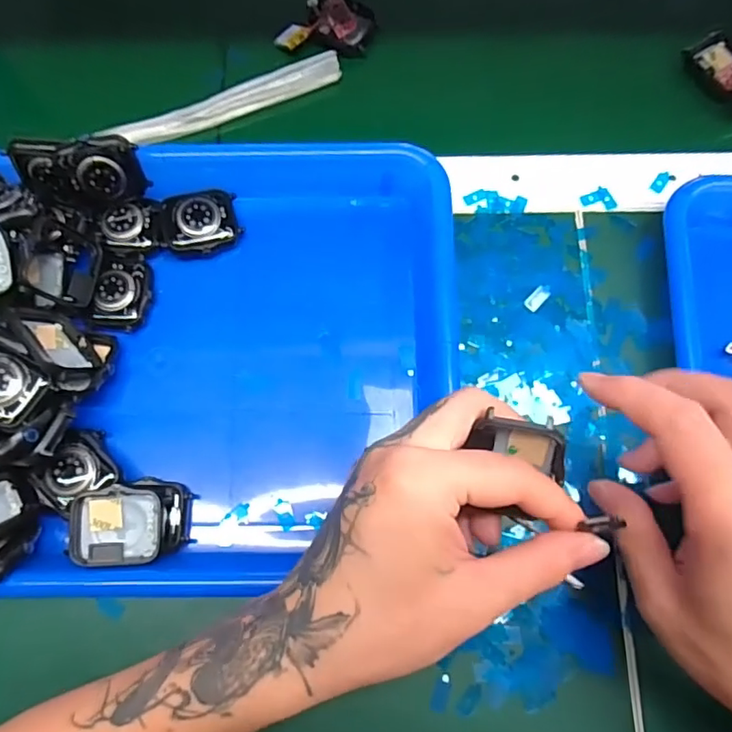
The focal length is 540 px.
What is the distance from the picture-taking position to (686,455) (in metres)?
0.20

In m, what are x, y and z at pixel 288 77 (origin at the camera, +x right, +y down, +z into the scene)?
(-0.052, -0.190, 0.376)

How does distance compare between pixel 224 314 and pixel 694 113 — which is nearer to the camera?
pixel 224 314

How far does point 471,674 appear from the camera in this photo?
0.865 feet

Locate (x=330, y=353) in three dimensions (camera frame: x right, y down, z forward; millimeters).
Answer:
(-20, -7, 312)

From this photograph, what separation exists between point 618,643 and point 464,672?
8.1 cm

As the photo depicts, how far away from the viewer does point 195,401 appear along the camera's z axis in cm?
30.5

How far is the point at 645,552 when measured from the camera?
22.8 cm

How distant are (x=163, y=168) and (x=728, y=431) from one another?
1.045ft

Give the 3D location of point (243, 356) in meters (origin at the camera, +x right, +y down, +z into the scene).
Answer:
(-0.071, -0.005, 0.312)

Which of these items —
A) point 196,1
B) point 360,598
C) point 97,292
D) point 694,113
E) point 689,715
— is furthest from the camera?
point 196,1

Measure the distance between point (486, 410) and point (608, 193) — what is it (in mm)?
209

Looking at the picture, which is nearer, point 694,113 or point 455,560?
point 455,560

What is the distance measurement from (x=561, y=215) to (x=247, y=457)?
0.24m

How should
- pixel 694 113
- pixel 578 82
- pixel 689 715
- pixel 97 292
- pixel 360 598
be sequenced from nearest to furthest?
pixel 360 598
pixel 689 715
pixel 97 292
pixel 694 113
pixel 578 82

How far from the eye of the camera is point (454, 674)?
10.36 inches

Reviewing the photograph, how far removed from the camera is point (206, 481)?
0.964ft

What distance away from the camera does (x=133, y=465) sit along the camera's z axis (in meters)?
0.29

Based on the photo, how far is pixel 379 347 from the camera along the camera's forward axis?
314mm

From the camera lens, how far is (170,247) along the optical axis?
0.32 m

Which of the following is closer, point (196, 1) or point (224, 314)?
point (224, 314)

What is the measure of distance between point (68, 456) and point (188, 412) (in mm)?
64

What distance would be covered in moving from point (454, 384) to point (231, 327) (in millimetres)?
132
